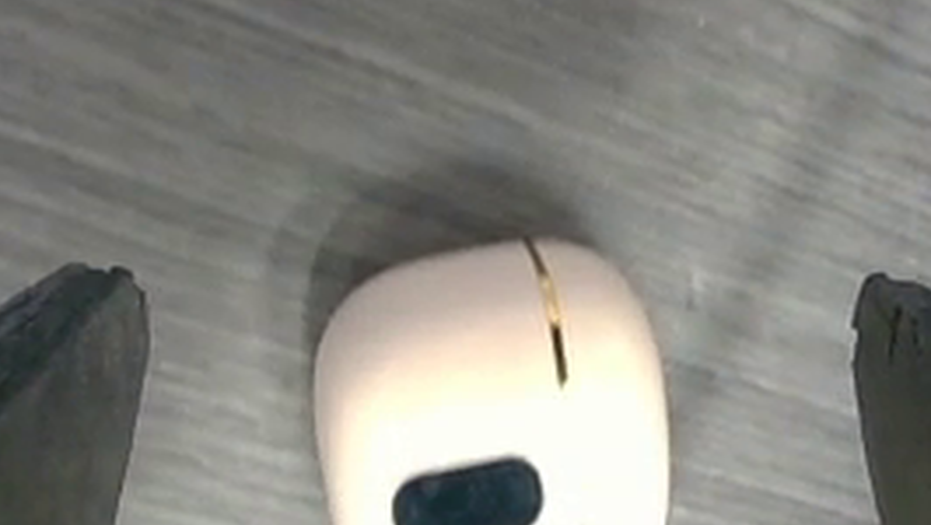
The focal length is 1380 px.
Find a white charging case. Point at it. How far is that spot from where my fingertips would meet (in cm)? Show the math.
Where the fingertips would meet: pixel (497, 295), depth ≈ 14.9 cm
White charging case: pixel (467, 365), depth ≈ 16.5 cm
Ahead = object depth − fingertip depth = 16.5 − 14.9 = 1.6 cm
Right of the fingertips ≈ -0.4 cm
Down from the fingertips ≈ 1.0 cm
Total distance = √(ahead² + right² + down²) = √(1.6² + (-0.4)² + 1.0²) = 1.9 cm
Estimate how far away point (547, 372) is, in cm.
16.7
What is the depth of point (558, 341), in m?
0.167
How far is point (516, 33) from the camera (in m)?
0.176
